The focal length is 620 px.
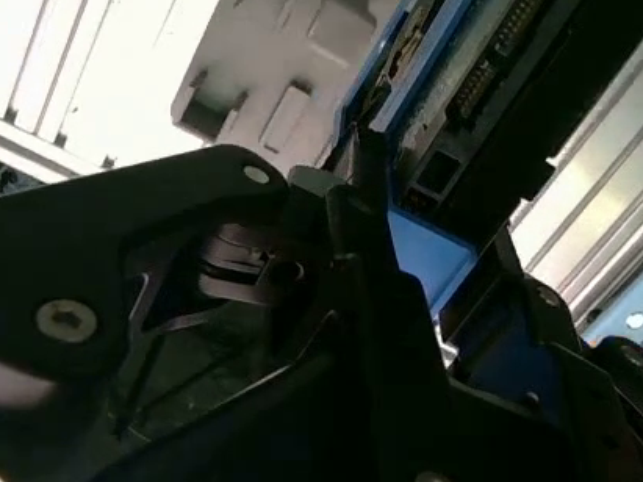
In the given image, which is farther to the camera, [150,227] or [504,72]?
[504,72]

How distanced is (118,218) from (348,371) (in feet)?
0.12

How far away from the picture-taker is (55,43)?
18.73 inches

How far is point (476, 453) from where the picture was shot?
78 mm

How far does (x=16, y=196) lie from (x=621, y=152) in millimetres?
502

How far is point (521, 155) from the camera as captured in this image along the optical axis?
0.12 meters

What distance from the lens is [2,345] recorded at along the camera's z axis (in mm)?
65

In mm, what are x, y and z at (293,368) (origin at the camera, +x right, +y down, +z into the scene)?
(-3, 17, 82)

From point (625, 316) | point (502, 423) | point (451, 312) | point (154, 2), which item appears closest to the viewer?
point (502, 423)

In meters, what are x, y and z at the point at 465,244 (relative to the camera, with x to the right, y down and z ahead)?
(0.028, 0.001, 0.120)

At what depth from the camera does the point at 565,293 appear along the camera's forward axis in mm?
558

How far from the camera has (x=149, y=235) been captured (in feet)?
0.29

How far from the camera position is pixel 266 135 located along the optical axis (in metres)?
0.48

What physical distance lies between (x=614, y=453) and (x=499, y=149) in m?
0.06

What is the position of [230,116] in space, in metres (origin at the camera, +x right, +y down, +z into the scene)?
(-0.064, -0.090, 0.453)

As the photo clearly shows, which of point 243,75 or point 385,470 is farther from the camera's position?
point 243,75

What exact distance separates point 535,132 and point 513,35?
0.02 metres

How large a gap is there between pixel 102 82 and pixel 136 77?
1.08 inches

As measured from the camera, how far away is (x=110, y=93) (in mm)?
493

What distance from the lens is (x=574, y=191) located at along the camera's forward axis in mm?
509

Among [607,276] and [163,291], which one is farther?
[607,276]

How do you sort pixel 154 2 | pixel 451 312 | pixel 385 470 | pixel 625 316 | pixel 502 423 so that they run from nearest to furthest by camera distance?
pixel 385 470
pixel 502 423
pixel 451 312
pixel 154 2
pixel 625 316

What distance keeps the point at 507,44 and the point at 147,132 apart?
43.1cm
